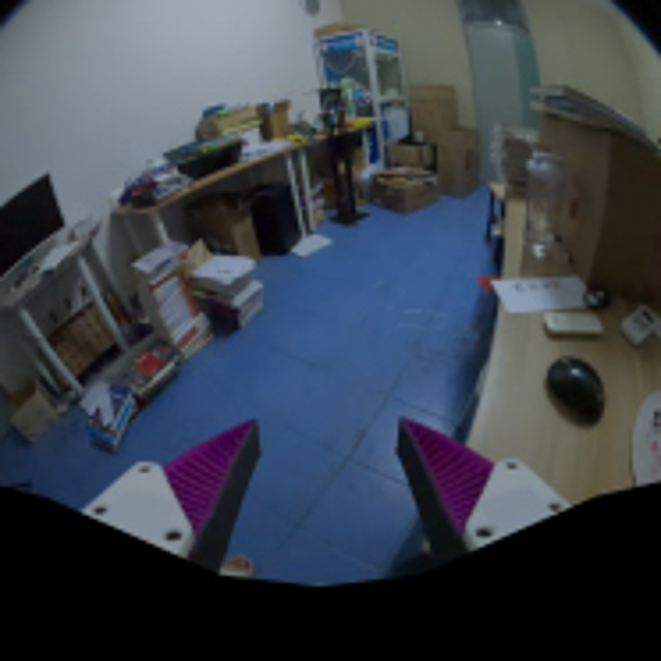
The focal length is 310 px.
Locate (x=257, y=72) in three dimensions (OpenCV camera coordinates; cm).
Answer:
(-64.5, -230.6, 201.9)

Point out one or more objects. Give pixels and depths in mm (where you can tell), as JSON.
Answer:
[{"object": "monitor", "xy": [19, 229]}, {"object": "blue floor", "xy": [314, 335], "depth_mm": 1536}, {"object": "light wooden desk", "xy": [556, 442], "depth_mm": 262}, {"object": "shelf", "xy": [360, 87], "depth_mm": 2606}, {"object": "black mouse", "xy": [573, 385], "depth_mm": 282}]

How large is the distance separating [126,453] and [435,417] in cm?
131.1

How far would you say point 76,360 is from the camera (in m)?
1.37

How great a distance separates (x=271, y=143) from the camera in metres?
2.00

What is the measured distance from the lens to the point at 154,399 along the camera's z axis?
1305 mm

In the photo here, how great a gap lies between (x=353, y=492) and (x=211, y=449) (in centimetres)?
96.6

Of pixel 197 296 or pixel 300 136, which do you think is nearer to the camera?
pixel 197 296

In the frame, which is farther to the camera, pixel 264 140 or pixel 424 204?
pixel 424 204

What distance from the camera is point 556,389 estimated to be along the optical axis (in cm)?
30.7

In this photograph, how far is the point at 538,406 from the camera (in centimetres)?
30.4

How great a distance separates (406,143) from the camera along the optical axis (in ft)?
9.27

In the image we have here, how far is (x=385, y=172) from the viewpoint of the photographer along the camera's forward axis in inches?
103.82

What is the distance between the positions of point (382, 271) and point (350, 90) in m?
2.33

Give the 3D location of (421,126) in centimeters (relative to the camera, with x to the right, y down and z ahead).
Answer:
(97.5, -210.5, 263.6)

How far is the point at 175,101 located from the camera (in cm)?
155.7

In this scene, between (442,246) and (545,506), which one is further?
(442,246)

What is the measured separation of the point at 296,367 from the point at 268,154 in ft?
4.61
